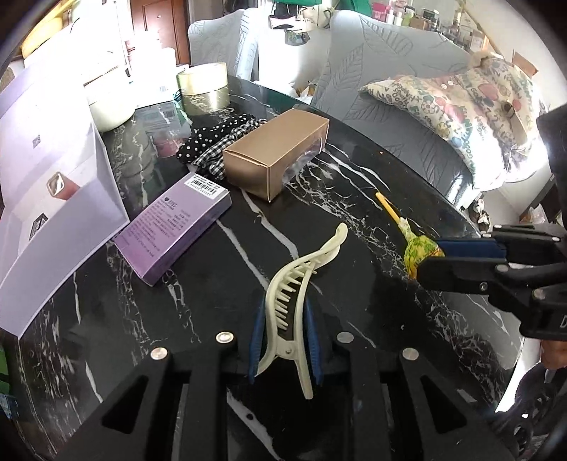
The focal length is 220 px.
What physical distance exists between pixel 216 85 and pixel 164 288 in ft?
1.307

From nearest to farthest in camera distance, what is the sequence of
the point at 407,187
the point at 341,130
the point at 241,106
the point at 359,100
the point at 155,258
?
the point at 155,258
the point at 407,187
the point at 341,130
the point at 241,106
the point at 359,100

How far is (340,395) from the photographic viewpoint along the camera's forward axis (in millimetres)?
97

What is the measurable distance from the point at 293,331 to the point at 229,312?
40 millimetres

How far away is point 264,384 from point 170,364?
6.0cm

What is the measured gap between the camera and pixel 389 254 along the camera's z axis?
148 mm

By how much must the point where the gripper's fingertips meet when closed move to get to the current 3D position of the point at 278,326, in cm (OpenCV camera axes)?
(-0.2, 1.4, -1.5)

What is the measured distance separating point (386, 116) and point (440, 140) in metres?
0.115

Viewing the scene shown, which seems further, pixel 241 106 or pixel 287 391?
pixel 241 106

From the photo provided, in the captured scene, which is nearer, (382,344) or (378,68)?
(382,344)

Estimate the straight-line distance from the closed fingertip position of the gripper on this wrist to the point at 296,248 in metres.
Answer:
0.036

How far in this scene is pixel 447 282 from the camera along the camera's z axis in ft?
0.284

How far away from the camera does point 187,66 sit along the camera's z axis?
1.628 ft

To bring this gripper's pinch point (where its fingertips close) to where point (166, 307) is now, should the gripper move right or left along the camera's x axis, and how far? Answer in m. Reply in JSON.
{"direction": "left", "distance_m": 0.076}

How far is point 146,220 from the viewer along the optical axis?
14.2 centimetres

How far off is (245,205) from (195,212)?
42mm

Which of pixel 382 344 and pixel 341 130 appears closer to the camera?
pixel 382 344

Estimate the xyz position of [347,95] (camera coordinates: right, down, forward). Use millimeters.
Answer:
(138, -308, 376)

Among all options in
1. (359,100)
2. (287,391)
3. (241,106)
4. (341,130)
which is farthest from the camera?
(359,100)

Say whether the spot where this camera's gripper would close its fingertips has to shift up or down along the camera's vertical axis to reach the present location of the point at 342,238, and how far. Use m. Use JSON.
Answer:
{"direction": "up", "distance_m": 0.036}

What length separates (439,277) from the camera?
0.294ft

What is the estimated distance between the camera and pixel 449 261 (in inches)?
3.32

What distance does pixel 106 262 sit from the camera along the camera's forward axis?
0.451ft

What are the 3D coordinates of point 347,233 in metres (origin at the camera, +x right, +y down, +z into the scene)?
(0.049, -0.005, 0.157)

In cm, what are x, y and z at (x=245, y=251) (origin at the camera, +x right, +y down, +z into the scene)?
(-2.6, 0.8, 14.8)

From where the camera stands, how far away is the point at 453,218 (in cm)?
17.2

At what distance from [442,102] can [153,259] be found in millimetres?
391
